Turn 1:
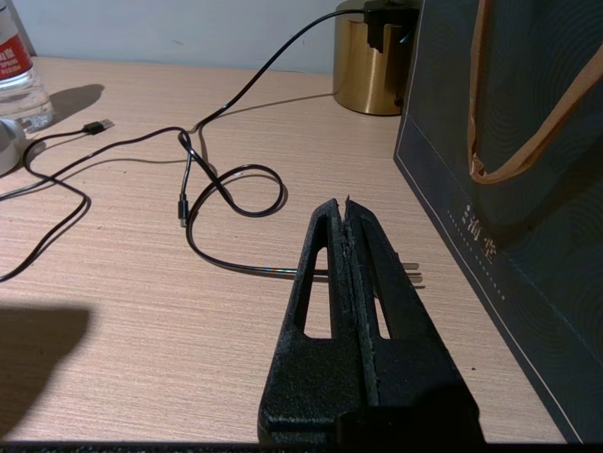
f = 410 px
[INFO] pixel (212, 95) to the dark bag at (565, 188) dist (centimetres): 45.2
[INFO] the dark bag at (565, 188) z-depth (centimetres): 20.3
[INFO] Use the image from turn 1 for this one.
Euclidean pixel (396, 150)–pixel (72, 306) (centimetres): 32.0
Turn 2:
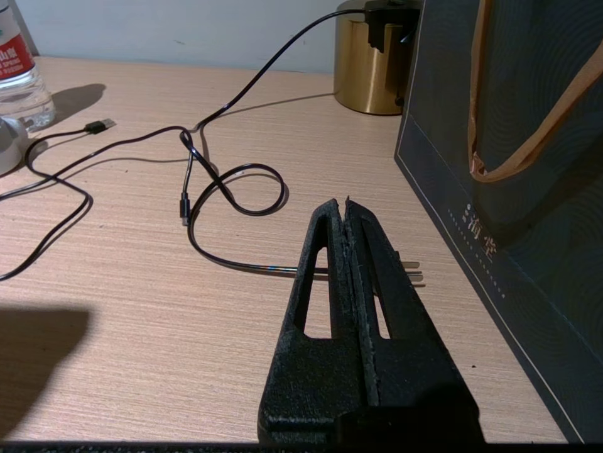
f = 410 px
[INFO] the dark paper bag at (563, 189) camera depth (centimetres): 20.5
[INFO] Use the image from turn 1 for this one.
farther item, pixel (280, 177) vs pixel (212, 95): pixel (212, 95)
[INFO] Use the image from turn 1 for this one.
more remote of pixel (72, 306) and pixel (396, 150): pixel (396, 150)
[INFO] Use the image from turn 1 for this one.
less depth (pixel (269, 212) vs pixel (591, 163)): pixel (591, 163)
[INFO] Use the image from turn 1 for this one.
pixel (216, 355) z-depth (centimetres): 26.8
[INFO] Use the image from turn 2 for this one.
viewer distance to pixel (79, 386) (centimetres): 25.2
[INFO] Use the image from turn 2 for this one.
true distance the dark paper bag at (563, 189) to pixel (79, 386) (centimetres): 30.1
